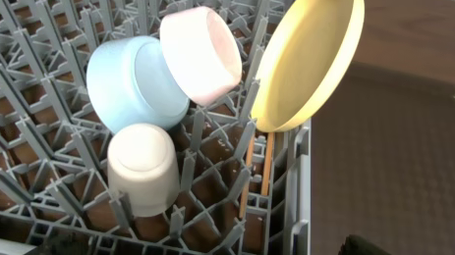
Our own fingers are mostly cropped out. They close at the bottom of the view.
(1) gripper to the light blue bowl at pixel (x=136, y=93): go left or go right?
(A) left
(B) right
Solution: (A) left
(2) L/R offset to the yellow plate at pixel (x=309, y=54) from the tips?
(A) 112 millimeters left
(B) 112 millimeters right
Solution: (B) 112 millimeters right
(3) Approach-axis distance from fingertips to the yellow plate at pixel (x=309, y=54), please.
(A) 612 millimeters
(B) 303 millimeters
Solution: (B) 303 millimeters
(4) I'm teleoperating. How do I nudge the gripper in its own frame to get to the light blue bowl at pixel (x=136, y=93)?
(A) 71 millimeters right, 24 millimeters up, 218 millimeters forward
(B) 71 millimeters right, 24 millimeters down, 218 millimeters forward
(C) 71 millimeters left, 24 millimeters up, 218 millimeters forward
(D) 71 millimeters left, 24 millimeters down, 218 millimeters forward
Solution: (D) 71 millimeters left, 24 millimeters down, 218 millimeters forward
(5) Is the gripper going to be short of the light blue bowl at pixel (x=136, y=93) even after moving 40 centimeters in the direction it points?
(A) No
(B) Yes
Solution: (A) No
